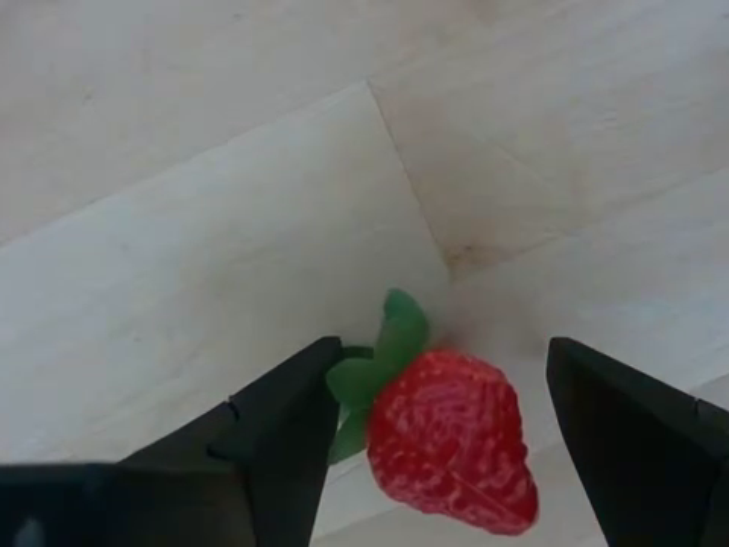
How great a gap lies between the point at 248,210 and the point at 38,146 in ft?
0.14

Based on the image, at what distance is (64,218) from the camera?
0.11m

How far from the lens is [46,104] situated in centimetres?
10.2

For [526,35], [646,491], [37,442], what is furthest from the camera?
[37,442]

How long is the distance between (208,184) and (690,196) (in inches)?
3.94

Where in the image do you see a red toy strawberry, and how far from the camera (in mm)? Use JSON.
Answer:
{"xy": [451, 442], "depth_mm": 86}

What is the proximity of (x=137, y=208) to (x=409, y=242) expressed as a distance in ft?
0.19

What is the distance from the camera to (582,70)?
9.4 cm

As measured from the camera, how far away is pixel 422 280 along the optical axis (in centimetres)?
10.5

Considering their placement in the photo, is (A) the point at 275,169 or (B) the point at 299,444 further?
(A) the point at 275,169

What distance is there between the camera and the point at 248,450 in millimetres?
61

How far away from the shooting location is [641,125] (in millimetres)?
95

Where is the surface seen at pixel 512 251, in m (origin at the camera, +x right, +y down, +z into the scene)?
(0.031, -0.005, 0.102)

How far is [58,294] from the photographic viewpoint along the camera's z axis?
0.11m

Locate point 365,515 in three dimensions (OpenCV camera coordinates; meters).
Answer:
(0.000, 0.058, 0.117)

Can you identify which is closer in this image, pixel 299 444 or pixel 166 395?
pixel 299 444

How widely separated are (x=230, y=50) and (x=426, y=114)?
40 millimetres

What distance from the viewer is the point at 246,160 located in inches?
4.00
